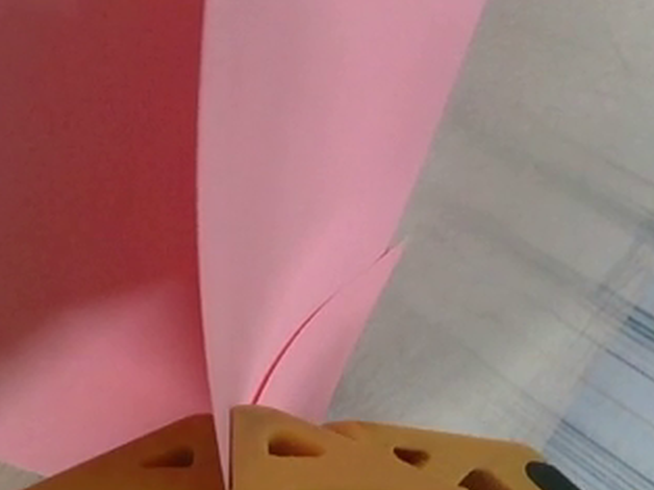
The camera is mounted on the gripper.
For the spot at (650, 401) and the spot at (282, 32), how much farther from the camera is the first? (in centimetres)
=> about 60.5cm
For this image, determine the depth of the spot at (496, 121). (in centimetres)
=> about 18.6cm
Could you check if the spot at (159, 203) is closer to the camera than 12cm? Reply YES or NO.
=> YES
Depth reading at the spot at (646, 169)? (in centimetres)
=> about 37.3cm
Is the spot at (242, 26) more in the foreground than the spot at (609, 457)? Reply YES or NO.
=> YES
